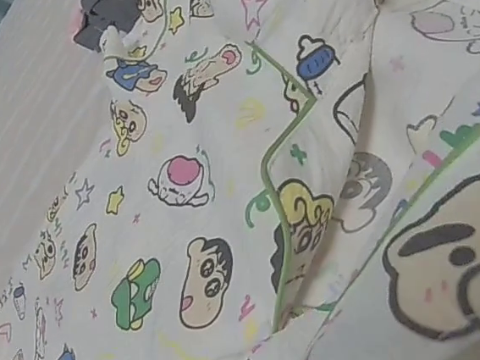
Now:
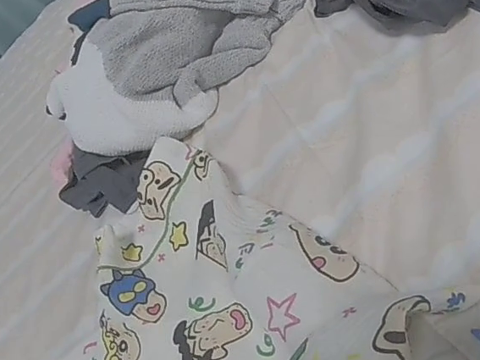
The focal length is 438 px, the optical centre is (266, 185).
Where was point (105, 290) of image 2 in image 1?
[111, 75]
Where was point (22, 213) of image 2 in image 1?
[47, 85]
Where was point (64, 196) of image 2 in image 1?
[79, 39]
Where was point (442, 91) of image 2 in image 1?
out of view
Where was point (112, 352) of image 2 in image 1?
[123, 137]
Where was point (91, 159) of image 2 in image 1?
out of view
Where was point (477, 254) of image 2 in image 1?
out of view
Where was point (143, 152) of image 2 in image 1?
out of view
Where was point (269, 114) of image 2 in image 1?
out of view
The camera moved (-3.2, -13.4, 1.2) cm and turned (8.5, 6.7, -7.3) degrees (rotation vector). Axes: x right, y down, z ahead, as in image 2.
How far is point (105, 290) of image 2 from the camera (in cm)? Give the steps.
Same point in image 1: (111, 75)
Lens distortion: too large to triangulate
Depth by eye ≈ 31.2 cm
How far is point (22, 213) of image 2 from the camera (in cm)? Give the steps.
Same point in image 1: (47, 85)
Lens distortion: too large to triangulate
Depth by eye ≈ 52.4 cm
